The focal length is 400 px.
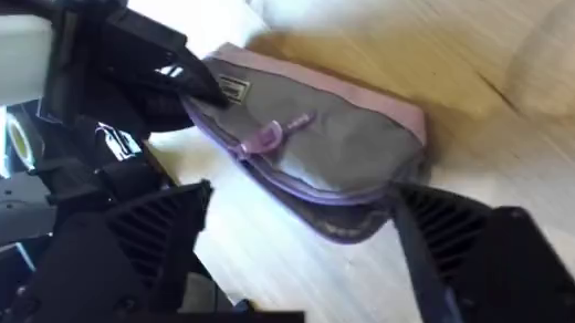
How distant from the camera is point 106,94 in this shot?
0.308 meters

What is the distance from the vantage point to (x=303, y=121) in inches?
11.72

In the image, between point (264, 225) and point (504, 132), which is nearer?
point (504, 132)

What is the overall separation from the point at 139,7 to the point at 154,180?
0.230 metres

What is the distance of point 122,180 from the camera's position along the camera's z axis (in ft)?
1.799

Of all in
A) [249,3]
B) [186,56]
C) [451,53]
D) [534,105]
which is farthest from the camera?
[249,3]

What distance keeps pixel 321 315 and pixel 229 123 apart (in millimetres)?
257

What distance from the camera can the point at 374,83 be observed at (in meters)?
0.317

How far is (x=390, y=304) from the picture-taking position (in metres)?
0.379

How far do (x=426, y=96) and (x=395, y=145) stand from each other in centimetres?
4.9

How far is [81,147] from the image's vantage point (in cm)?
72.5

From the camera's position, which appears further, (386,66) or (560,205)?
(386,66)

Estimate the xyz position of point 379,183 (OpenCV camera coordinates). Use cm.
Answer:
(6.0, 1.4, 26.0)

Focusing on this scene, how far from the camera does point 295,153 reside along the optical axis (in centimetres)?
28.5

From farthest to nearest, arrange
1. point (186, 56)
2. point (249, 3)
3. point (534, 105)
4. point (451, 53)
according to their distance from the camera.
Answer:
1. point (249, 3)
2. point (186, 56)
3. point (451, 53)
4. point (534, 105)

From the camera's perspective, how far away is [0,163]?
1.031 m

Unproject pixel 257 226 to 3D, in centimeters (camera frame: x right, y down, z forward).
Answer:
(-3.6, 7.7, 47.8)

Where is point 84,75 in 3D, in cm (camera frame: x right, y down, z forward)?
(-14.6, -6.2, 29.4)

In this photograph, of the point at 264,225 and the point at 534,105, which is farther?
the point at 264,225

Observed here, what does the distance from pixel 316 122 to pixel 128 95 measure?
147 millimetres

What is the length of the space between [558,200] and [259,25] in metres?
0.278

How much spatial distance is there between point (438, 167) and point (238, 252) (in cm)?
30.4

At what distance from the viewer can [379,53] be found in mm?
306
